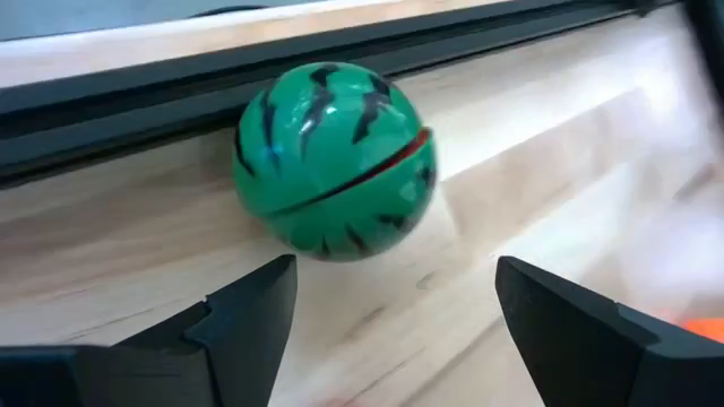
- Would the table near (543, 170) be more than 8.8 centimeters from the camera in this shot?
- yes
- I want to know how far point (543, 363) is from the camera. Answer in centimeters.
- about 8.4 centimeters
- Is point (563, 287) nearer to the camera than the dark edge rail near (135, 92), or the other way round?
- point (563, 287)
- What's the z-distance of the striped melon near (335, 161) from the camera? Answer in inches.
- about 3.7 inches
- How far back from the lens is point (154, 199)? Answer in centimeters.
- about 12.2 centimeters
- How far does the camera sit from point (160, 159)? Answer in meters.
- about 0.124 meters
